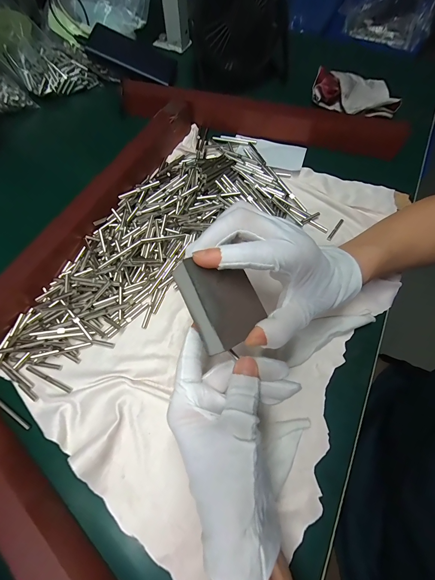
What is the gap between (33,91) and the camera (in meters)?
0.400

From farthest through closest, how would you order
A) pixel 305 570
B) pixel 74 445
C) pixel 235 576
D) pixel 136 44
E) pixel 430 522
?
1. pixel 136 44
2. pixel 74 445
3. pixel 305 570
4. pixel 430 522
5. pixel 235 576

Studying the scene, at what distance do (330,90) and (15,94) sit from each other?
473 mm

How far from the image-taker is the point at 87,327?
279mm

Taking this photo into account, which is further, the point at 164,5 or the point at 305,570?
the point at 164,5

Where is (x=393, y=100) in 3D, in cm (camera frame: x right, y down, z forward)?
(25.0, -26.8, 37.2)

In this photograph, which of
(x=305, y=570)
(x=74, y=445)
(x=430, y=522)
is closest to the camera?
(x=430, y=522)

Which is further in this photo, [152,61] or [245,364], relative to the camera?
[152,61]

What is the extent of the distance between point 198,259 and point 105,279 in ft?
0.505

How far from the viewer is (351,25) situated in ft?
3.401

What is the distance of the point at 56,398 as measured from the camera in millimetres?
252

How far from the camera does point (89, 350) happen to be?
27.4cm

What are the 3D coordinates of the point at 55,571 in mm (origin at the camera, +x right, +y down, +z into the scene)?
(-109, 190, 177)

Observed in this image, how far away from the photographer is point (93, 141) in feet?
1.565

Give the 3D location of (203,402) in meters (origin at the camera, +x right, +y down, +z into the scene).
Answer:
(-0.009, 0.078, 0.182)

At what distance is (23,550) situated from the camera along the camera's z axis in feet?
0.593

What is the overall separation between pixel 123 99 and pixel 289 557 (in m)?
0.556

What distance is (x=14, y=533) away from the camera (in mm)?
184

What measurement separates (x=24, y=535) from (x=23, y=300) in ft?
0.652

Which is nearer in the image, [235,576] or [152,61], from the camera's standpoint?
[235,576]

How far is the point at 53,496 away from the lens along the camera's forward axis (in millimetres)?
222

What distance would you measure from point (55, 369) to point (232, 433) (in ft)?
0.680

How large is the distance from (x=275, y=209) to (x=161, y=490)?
12.49 inches
